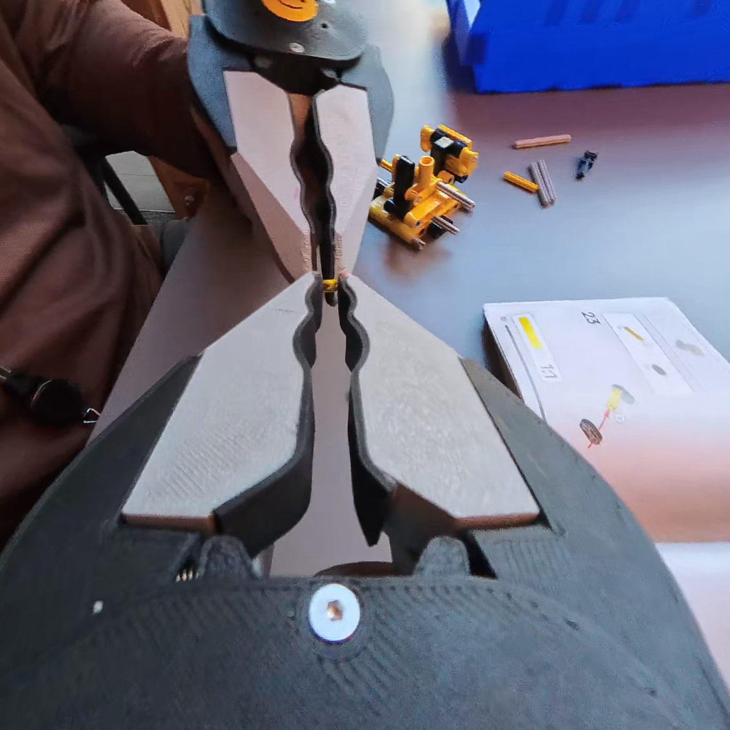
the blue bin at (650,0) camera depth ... 27.4 centimeters
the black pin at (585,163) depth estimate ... 29.0 centimeters
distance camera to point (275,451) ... 7.5 centimeters
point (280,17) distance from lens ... 17.0 centimeters
